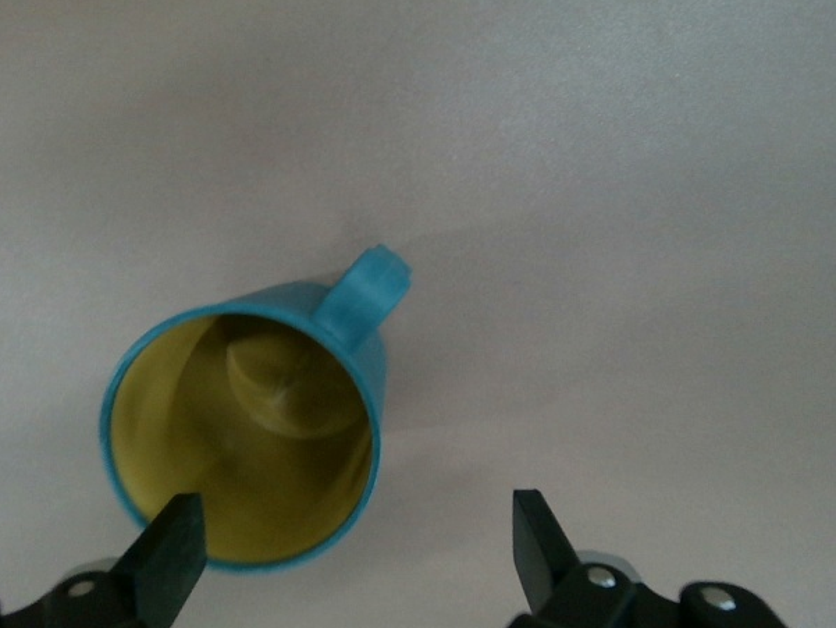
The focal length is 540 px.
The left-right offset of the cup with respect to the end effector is 5.5 centimetres to the left.
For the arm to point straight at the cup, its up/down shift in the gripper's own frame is 0.8 centimetres up.
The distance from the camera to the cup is 23.7 centimetres.
